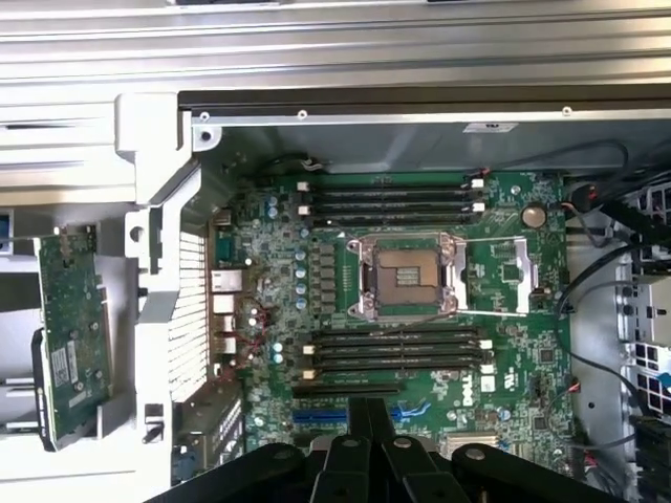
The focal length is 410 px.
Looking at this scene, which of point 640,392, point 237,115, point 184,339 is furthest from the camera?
point 640,392

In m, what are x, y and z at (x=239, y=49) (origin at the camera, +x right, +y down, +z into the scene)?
(-0.088, -0.192, 0.381)

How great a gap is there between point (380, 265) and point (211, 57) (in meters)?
0.249

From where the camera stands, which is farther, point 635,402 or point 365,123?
point 635,402

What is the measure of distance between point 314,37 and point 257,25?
5.4 centimetres

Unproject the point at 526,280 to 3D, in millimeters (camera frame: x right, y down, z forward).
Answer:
(145, 18, 310)

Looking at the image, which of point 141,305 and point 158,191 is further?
point 141,305

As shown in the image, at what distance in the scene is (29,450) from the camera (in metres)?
0.367

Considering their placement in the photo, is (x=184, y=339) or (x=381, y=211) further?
(x=381, y=211)

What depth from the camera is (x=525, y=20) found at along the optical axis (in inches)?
14.95

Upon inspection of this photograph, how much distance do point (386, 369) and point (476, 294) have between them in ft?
0.335

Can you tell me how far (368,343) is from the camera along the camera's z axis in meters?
0.355

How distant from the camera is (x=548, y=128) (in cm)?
25.1

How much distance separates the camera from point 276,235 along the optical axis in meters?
0.360

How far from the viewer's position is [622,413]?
0.370m

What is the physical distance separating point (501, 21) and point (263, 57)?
8.82 inches

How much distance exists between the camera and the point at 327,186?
360mm

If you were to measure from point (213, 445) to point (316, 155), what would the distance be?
0.214 metres

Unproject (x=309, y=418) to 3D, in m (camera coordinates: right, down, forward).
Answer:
(-0.021, 0.136, 0.345)

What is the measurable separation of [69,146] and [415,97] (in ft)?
1.100

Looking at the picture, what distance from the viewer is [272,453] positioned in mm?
101

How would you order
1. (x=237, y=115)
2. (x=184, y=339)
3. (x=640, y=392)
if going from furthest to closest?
(x=640, y=392), (x=184, y=339), (x=237, y=115)

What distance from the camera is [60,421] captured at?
29.6cm
